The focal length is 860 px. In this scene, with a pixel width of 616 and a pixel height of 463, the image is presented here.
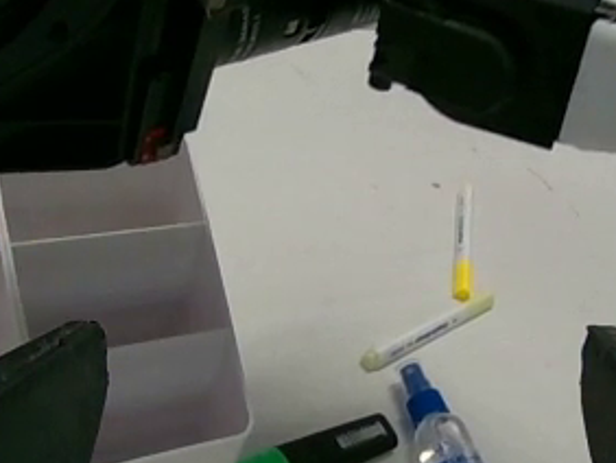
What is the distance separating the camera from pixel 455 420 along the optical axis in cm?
49.9

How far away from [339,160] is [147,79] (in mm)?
402

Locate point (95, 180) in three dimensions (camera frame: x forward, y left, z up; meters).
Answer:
(0.441, 0.106, 0.026)

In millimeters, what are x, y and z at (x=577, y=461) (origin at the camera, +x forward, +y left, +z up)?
(528, -171, -146)

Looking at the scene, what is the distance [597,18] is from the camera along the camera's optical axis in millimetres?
287

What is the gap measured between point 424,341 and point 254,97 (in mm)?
261

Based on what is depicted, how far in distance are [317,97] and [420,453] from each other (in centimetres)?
34.6

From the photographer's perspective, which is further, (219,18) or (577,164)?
(577,164)

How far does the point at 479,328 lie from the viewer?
0.592m

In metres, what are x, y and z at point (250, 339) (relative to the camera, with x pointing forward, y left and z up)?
(0.536, 0.035, -0.067)

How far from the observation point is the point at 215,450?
0.403m

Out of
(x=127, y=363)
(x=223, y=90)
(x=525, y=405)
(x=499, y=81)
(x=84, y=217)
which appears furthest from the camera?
(x=223, y=90)

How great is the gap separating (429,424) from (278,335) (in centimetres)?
11.1

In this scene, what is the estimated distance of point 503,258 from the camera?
25.59 inches

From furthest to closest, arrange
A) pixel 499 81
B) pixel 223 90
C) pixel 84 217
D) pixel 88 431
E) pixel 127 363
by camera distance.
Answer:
pixel 223 90, pixel 84 217, pixel 127 363, pixel 499 81, pixel 88 431

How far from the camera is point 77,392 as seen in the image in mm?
139

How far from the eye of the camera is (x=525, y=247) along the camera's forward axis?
666 mm

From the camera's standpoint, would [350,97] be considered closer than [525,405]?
No

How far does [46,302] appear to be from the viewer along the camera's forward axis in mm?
426

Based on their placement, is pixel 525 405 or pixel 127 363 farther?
pixel 525 405

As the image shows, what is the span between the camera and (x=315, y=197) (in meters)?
0.642

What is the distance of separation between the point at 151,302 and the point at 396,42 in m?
0.209

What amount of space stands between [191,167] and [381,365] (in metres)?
0.188
